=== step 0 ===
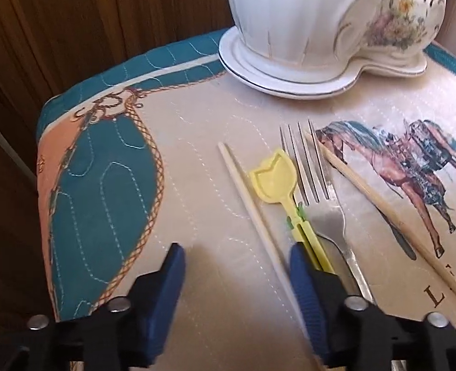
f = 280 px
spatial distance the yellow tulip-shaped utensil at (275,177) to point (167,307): 8.4 centimeters
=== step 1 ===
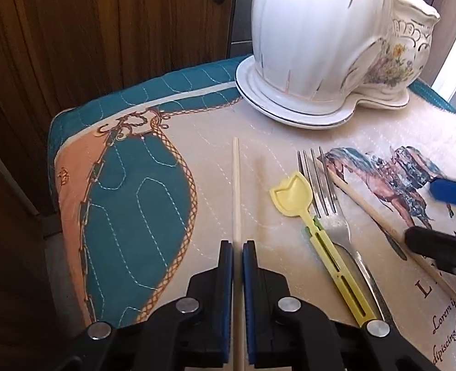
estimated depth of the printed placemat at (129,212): 15.3 centimeters
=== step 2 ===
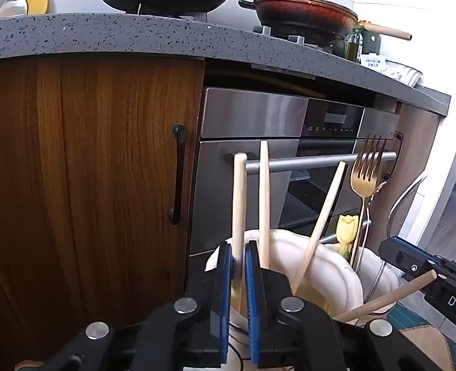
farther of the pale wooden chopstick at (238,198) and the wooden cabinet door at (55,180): The wooden cabinet door
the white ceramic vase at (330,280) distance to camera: 14.7 centimeters
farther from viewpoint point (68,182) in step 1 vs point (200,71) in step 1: Point (200,71) in step 1
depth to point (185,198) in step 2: 42.1 centimeters
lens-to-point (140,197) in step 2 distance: 38.5 centimeters
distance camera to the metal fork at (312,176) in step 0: 14.9 centimeters
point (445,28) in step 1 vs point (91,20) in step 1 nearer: Point (91,20) in step 1
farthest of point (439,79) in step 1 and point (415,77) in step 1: Point (439,79) in step 1
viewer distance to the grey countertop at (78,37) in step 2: 23.1 centimeters
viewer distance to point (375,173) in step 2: 22.6 centimeters
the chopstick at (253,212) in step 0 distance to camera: 13.7 centimeters
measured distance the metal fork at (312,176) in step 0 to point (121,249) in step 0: 10.6 centimeters
